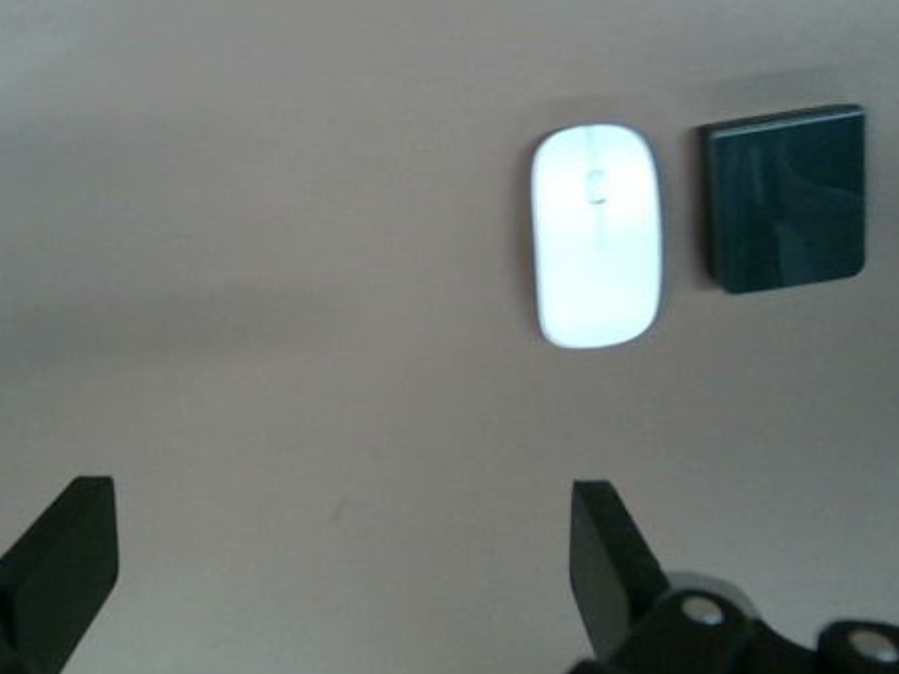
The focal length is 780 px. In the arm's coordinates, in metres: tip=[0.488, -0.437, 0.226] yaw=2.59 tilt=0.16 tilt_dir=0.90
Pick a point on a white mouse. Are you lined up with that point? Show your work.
White mouse: pixel (596, 199)
Where the gripper would land: (379, 239)
Error right in the image ≈ 0.102 m
Error up in the image ≈ 0.024 m
Image right, in the arm's axes = (cos(yaw), sin(yaw)) = (cos(2.59), sin(2.59)) = (-0.852, 0.524)
Image up, in the arm's axes = (-sin(yaw), cos(yaw)) = (-0.524, -0.852)
Move = error right × image right + error up × image up = 0.102 × (-0.852, 0.524) + 0.024 × (-0.524, -0.852) = (-0.099, 0.033) m
Goal = tip + move = (0.488, -0.437) + (-0.099, 0.033) = (0.389, -0.404) m
Distance to move = √((-0.099)² + 0.033²) = 0.104 m
Lined up (within 0.02 m)? 0.104 ≥ 0.02, so no
